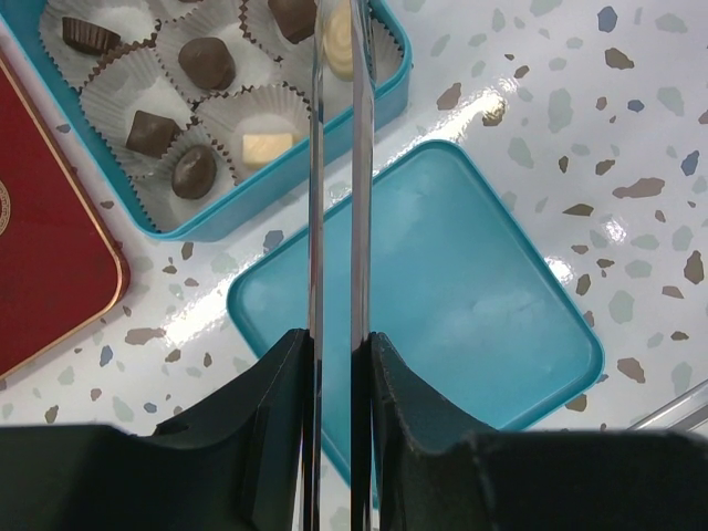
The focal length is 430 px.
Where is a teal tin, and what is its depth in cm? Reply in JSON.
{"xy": [281, 176], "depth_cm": 25.2}
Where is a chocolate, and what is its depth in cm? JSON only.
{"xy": [205, 58], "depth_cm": 27.1}
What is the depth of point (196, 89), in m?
0.277
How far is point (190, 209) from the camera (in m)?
0.289
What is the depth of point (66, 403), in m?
0.311
